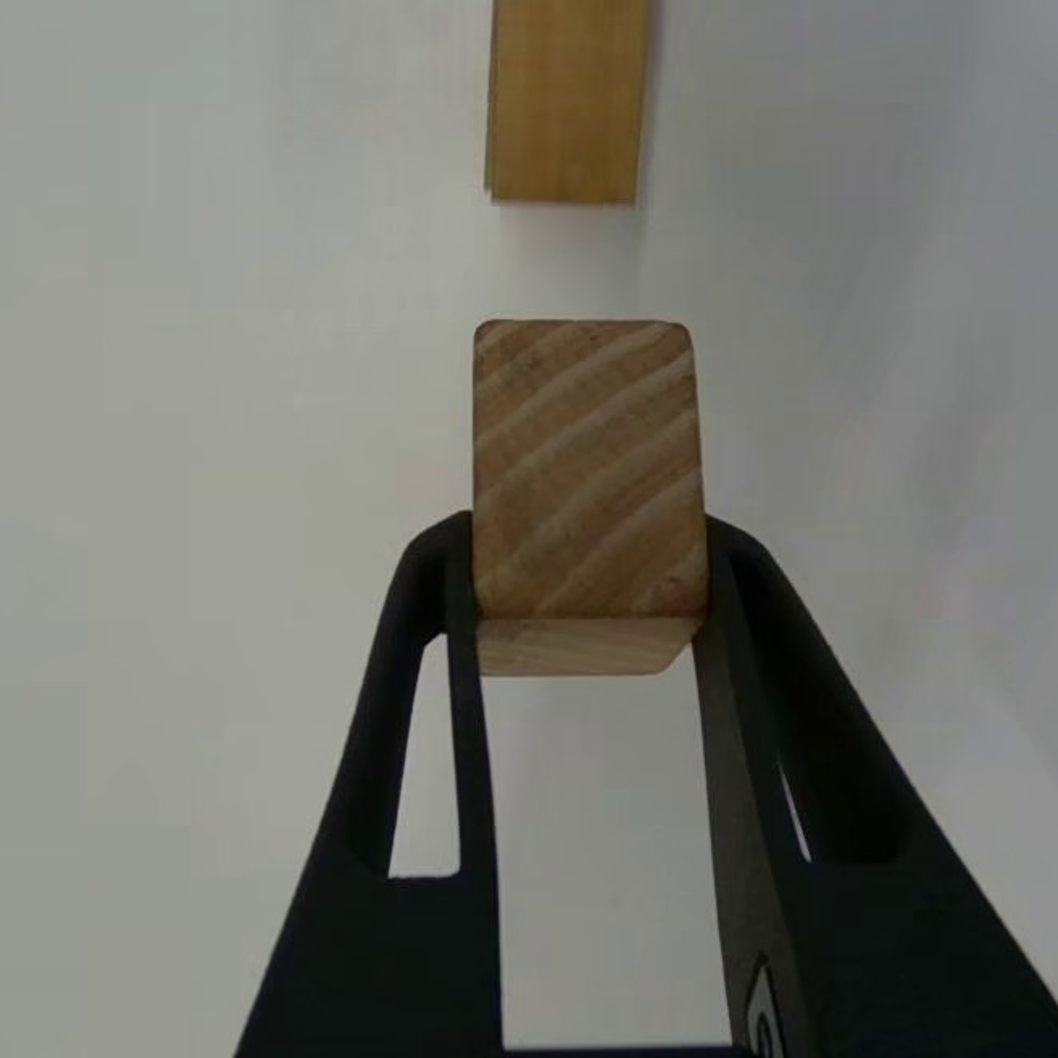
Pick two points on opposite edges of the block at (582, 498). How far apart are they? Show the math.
Real span ≈ 2.5 cm
Endpoints: (474, 498), (702, 498)
Apparent span = 702 - 474 = 228 px
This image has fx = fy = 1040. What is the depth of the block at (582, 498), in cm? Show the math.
Distance = focal length × real span / apparent span = 1040 × 2.5 / 228 = 11.4 cm
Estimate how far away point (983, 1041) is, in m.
0.067
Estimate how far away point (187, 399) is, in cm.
28.6
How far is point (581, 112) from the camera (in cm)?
20.5
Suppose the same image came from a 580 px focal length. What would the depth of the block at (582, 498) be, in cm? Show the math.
Distance = focal length × real span / apparent span = 580 × 2.5 / 228 = 6.4 cm
